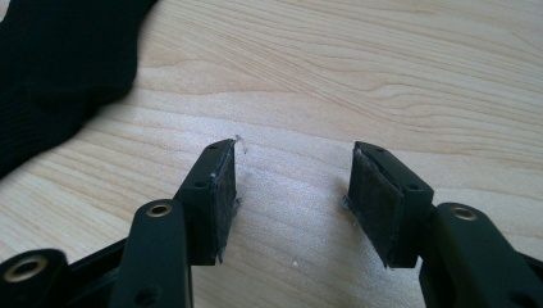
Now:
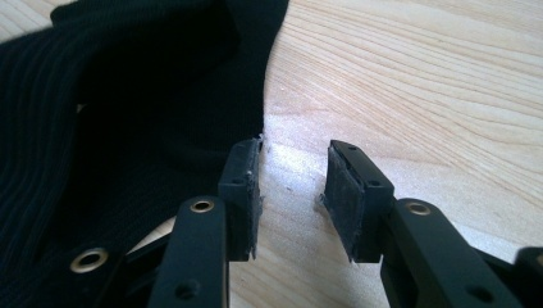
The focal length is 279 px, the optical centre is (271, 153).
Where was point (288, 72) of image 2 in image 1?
[166, 33]
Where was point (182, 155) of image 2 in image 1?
[55, 105]
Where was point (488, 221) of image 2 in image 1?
[324, 128]
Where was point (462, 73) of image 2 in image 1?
[315, 24]
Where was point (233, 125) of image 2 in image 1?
[109, 77]
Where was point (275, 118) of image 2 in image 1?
[151, 70]
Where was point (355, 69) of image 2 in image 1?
[225, 27]
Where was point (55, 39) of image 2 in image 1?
out of view
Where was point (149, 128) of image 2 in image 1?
[22, 87]
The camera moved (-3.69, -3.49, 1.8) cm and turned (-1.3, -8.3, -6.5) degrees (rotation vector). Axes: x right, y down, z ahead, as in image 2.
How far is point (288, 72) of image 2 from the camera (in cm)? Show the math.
In image 1: (166, 33)
Lens distortion: small
Corrected for the turn = (166, 33) rotated by (1.3, 8.3, 6.5) degrees = (223, 22)
Disparity in x = 223 - 288 = -65 px
Pixels from centre = 223 - 271 = -48 px
Depth = (focal length · move right - pixels from centre · move ahead) / disparity = (279 · (-3.69) - (-48) · 1.8) / (-65) = (-1029.51 - (-86.4)) / (-65) = -943.11 / (-65) = 14.5 cm
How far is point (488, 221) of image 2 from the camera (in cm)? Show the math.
In image 1: (324, 128)
Lens distortion: small
Corrected for the turn = (324, 128) rotated by (1.3, 8.3, 6.5) degrees = (370, 129)
Disparity in x = 370 - 488 = -118 px
Pixels from centre = 370 - 271 = 99 px
Depth = (focal length · move right - pixels from centre · move ahead) / disparity = (279 · (-3.69) - 99 · 1.8) / (-118) = (-1029.51 - 178.2) / (-118) = -1207.71 / (-118) = 10.2 cm
